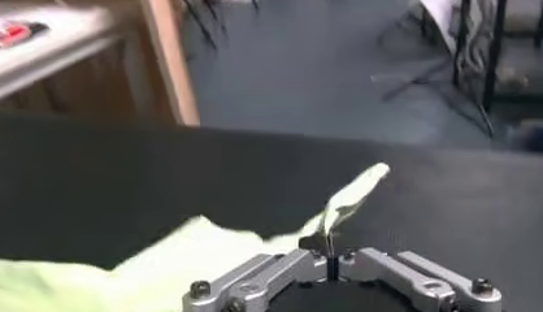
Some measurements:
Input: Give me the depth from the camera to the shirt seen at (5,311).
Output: 276mm from the camera.
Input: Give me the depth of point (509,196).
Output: 319mm from the camera.
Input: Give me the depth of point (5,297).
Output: 285mm from the camera.
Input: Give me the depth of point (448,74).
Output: 2450mm from the camera.
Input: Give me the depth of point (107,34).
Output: 1004mm from the camera.
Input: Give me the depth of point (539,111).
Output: 1977mm from the camera.
